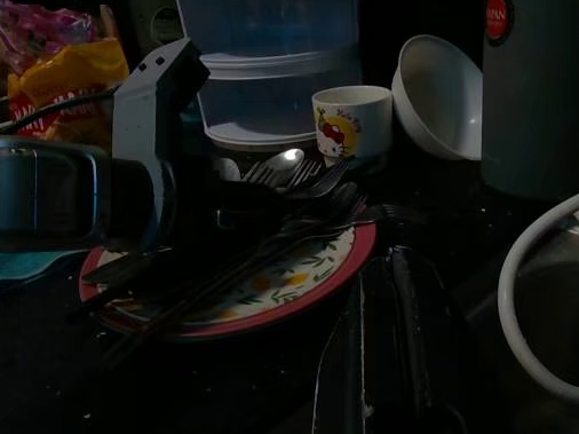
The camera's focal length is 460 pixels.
Input: i wonder if the cartoon mug is wider than 20 cm
Output: no
